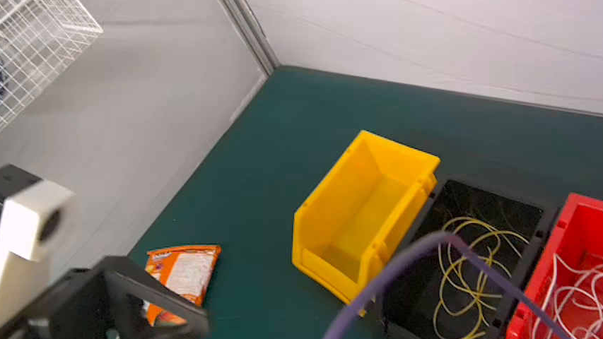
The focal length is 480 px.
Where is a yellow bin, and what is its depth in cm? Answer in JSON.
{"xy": [322, 227], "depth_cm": 60.1}
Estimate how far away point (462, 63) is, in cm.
71.1
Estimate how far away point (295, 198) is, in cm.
72.4
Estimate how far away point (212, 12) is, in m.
0.89
